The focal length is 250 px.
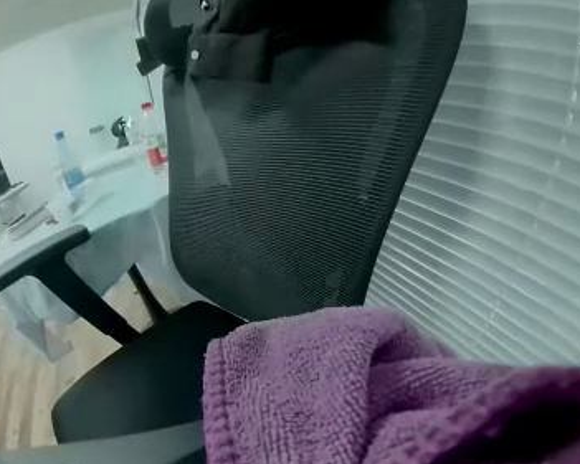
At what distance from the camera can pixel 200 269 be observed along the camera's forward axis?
1.636ft

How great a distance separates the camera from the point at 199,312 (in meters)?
0.584

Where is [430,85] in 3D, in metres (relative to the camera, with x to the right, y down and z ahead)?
(0.124, -0.141, 0.200)

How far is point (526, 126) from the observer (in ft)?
0.616

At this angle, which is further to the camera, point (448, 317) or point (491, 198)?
point (448, 317)

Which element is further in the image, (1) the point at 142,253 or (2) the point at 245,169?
(1) the point at 142,253

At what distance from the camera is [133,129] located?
0.776m

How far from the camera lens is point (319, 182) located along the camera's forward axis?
29.7 cm

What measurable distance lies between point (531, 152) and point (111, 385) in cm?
76.5

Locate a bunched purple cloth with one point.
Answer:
(374, 443)

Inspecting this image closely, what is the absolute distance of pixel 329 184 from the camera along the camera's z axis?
0.290m

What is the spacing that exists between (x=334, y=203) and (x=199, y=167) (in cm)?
27.2

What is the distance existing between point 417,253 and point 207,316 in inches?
19.08

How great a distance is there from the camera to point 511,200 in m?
0.221

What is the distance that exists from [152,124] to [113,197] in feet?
0.870

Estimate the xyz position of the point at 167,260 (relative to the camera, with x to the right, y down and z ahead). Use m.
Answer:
(-0.305, 0.063, 0.598)

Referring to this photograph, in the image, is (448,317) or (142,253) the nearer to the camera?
(448,317)

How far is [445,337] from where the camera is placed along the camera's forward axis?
344 millimetres
